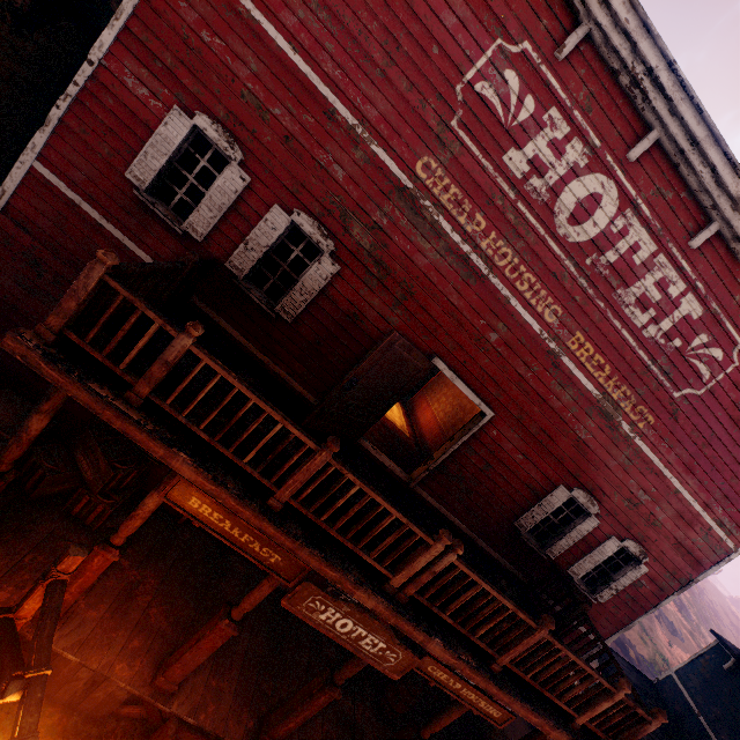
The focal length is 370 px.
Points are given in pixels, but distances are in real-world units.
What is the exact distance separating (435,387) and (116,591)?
10.1m

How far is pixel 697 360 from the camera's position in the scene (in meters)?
7.37

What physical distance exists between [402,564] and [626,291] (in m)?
6.27

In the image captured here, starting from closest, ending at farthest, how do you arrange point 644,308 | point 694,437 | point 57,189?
point 57,189
point 644,308
point 694,437

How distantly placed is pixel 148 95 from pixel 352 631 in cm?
832

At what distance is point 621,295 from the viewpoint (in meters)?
6.91

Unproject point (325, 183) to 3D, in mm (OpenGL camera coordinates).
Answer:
(-743, 3117, -6176)

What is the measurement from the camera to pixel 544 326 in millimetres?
7043

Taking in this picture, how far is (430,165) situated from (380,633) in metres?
6.99

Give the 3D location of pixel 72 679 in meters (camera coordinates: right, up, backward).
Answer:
(-4.25, -4.42, -5.29)

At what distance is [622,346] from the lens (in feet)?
23.7

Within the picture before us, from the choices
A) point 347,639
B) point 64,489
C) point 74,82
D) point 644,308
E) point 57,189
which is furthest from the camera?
point 644,308

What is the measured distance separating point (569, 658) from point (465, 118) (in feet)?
27.3

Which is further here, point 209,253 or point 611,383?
point 611,383

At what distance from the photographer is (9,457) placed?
4.45m

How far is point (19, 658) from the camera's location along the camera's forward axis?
3424mm

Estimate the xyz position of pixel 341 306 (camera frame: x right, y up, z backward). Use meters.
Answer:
(-0.52, 1.15, -6.77)

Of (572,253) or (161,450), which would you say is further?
(572,253)

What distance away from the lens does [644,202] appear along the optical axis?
6.46m

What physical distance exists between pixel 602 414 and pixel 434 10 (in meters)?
7.66

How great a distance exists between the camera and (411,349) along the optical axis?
631cm

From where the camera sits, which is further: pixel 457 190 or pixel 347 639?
pixel 457 190

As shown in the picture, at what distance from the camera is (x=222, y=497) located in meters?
4.10
